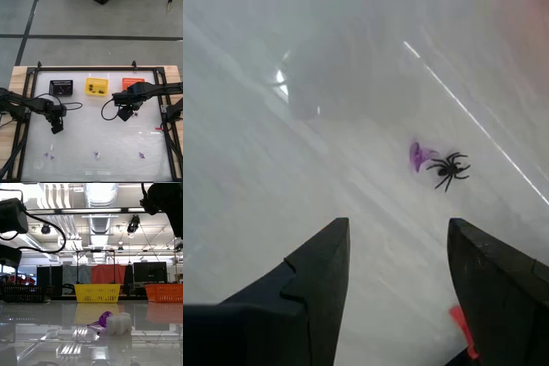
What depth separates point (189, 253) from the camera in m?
0.28

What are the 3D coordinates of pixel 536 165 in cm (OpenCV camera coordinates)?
(14.0, -1.5, 27.0)

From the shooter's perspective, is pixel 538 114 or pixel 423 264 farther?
pixel 423 264

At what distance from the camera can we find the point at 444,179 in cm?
27.0

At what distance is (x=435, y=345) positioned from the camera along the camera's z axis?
1.089 ft

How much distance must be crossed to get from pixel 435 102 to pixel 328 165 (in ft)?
0.31

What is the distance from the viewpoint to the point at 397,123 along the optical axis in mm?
253

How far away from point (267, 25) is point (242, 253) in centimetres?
18.0

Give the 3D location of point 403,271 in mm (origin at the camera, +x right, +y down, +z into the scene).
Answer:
(33, 79, 299)

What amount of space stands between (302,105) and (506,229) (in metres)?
0.20

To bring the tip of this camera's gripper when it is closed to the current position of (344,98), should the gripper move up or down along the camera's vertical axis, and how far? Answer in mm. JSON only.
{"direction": "up", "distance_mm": 80}

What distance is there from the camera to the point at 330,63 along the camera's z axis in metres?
0.24

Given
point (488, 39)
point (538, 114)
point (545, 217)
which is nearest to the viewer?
point (488, 39)

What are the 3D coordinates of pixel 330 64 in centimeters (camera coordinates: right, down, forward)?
(-2.5, -8.4, 23.6)

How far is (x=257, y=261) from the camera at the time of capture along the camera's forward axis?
28.8cm

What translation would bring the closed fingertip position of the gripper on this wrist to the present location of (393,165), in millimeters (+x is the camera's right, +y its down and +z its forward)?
(8, -32, 155)

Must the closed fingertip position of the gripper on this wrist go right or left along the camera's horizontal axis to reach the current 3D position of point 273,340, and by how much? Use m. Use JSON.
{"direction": "left", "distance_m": 0.025}

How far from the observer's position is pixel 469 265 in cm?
8.9

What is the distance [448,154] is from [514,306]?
0.20 m

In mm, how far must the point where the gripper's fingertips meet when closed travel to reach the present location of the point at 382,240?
181

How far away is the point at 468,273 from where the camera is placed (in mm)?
90

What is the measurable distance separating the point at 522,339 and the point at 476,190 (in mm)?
220

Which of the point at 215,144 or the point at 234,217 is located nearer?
the point at 215,144

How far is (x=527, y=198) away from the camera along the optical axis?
0.28 metres

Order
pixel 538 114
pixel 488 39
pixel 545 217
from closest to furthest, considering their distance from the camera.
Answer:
pixel 488 39, pixel 538 114, pixel 545 217

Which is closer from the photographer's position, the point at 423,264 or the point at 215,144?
the point at 215,144

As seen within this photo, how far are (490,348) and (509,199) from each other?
0.22 meters
